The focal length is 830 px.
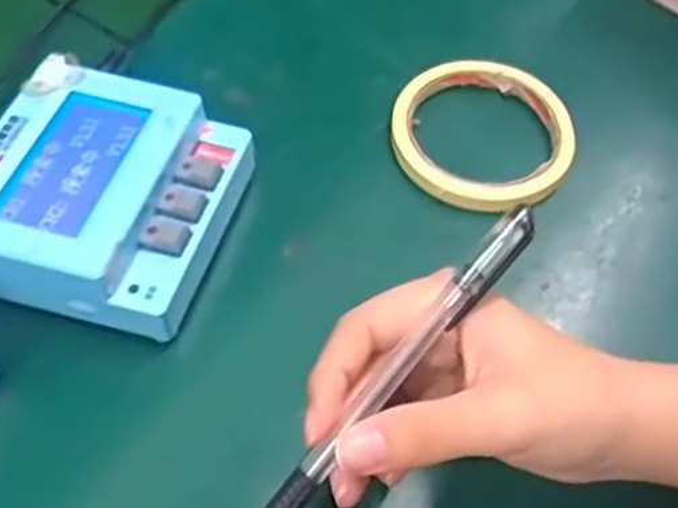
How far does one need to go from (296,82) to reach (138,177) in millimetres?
122

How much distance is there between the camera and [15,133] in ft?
1.19

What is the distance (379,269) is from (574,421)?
138 millimetres

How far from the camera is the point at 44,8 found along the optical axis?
19.63 inches

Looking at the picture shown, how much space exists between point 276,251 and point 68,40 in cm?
19.7

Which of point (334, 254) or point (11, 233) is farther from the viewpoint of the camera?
point (334, 254)

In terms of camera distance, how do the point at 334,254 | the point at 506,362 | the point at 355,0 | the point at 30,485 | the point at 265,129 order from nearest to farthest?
1. the point at 506,362
2. the point at 30,485
3. the point at 334,254
4. the point at 265,129
5. the point at 355,0

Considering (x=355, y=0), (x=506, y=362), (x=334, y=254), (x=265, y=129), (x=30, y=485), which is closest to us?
(x=506, y=362)

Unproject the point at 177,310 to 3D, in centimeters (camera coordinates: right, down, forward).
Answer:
(-6.8, 2.4, 36.7)

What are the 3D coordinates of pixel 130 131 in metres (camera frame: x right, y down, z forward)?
(-0.089, -0.053, 0.366)

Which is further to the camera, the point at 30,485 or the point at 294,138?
the point at 294,138

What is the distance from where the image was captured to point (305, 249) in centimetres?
38.4

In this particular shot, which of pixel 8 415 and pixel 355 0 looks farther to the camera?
pixel 355 0

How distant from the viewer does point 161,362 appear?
0.36 m

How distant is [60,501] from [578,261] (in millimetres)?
241

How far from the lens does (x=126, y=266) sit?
13.63 inches

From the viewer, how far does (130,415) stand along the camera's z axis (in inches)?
13.91

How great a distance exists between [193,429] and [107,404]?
0.117 feet

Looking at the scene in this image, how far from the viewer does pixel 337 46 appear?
1.502ft

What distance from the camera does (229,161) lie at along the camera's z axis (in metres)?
0.38

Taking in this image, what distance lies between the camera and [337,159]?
410 mm

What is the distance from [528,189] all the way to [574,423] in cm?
15.8

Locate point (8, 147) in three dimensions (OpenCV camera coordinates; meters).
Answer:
(-0.136, -0.045, 0.358)
